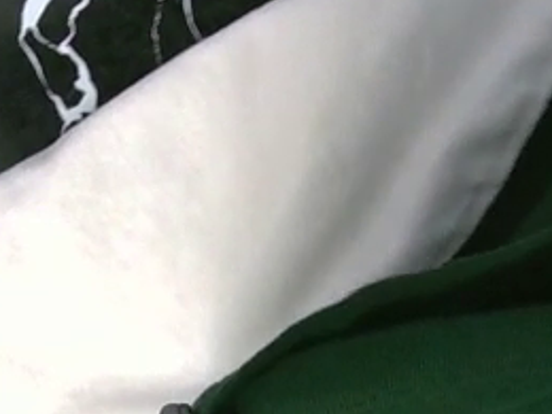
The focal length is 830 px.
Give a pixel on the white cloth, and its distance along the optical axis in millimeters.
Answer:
(164, 287), 255 millimeters

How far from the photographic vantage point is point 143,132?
0.785 feet

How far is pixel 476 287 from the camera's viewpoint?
0.188 metres

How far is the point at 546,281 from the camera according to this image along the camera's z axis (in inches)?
7.40

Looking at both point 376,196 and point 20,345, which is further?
point 20,345

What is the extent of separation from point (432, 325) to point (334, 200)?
0.166 ft

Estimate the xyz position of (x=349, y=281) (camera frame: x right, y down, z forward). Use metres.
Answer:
(0.019, 0.020, 0.225)

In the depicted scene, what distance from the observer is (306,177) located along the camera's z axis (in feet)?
0.752

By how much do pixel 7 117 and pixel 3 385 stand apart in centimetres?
9.8

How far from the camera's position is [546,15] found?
0.620ft

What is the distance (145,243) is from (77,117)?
0.140ft

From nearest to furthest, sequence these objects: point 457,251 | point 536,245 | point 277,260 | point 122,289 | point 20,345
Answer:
1. point 536,245
2. point 457,251
3. point 277,260
4. point 122,289
5. point 20,345

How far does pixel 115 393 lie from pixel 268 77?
0.119 m

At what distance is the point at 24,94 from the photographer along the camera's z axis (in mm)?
256

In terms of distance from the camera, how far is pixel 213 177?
0.239 m

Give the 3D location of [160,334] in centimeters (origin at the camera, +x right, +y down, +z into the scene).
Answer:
(-3.7, 4.0, 26.0)

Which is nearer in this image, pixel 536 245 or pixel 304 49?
pixel 536 245

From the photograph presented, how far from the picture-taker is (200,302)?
0.251m
